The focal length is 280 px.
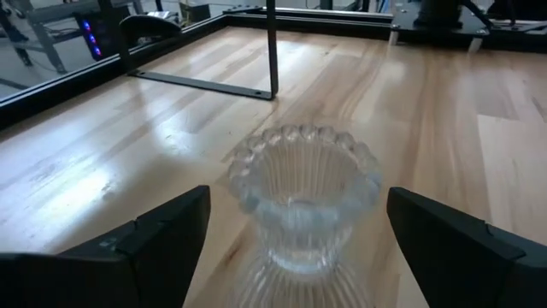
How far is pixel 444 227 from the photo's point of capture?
0.075 metres

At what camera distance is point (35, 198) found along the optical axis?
7.59 inches

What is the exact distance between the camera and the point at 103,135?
0.831 feet

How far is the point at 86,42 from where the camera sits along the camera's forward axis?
274.6cm

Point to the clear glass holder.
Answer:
(304, 201)

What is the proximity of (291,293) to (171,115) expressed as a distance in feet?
0.701

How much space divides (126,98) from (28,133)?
0.095 metres

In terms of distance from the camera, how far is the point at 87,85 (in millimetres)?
332

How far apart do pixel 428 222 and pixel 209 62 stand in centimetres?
37.7

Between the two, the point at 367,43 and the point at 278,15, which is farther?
the point at 278,15

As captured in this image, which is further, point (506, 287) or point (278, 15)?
point (278, 15)

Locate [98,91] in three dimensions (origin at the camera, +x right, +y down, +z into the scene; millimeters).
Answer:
(-213, -77, 330)

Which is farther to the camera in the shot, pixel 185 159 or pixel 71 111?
pixel 71 111

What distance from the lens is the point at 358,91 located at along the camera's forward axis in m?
0.309

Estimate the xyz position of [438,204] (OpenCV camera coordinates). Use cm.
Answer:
(5.0, 1.5, 8.5)

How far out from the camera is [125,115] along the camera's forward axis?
0.928 feet

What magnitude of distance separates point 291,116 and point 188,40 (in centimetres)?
30.3

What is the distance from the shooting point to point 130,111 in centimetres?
28.9
